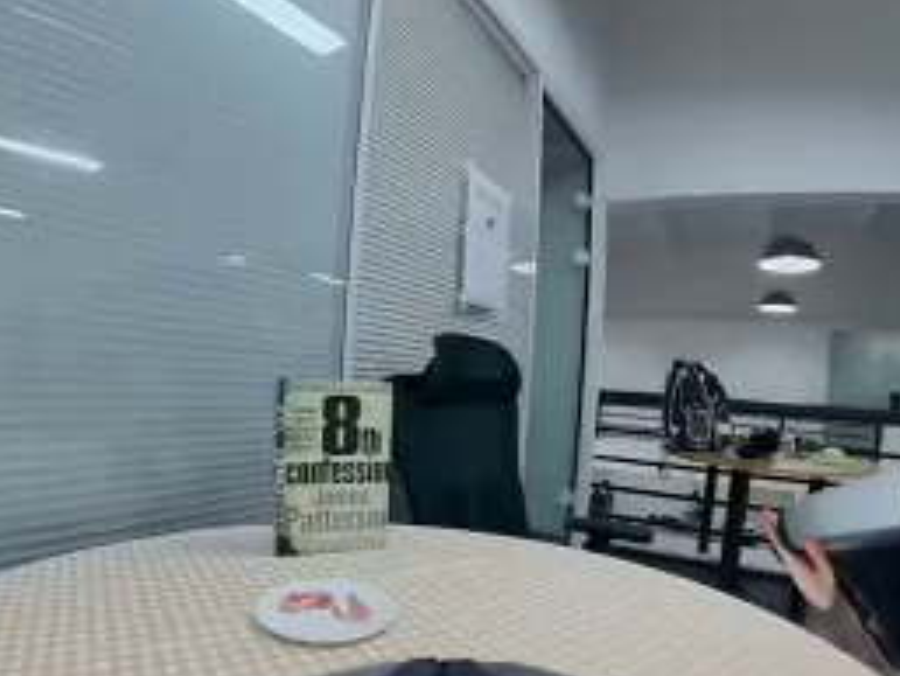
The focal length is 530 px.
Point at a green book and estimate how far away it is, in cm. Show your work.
Pixel: (330, 467)
Opposite edges: (281, 469), (390, 469)
Span in pixels = 390 - 281 = 109 px
Physical span ≈ 15.9 cm
Depth = focal length * physical span / span in pixels = 530 * 15.9 / 109 = 77.3 cm
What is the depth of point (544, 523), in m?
2.769
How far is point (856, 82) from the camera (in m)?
2.083
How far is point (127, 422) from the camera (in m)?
0.812
